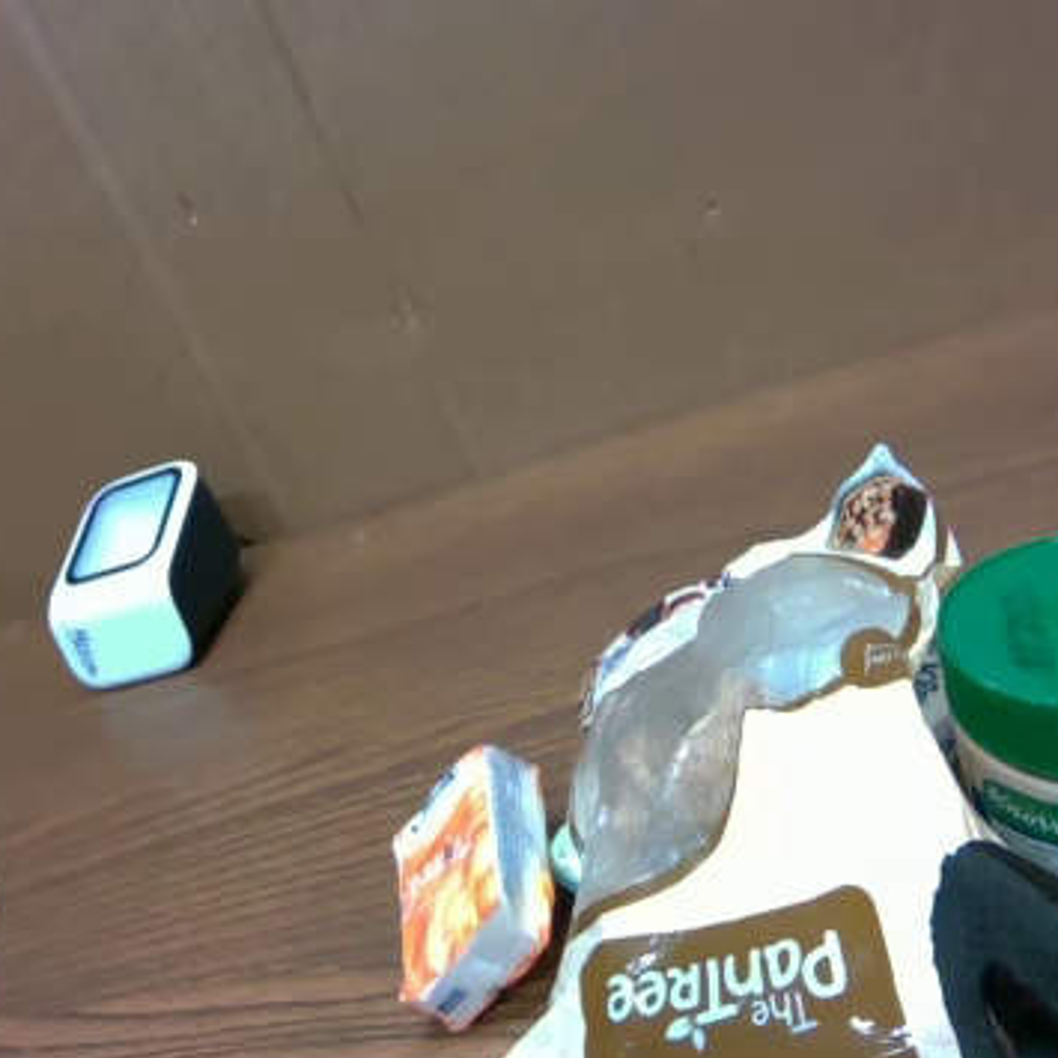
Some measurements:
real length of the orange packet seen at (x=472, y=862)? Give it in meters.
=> 0.08 meters
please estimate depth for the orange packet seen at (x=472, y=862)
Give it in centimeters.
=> 30 centimeters
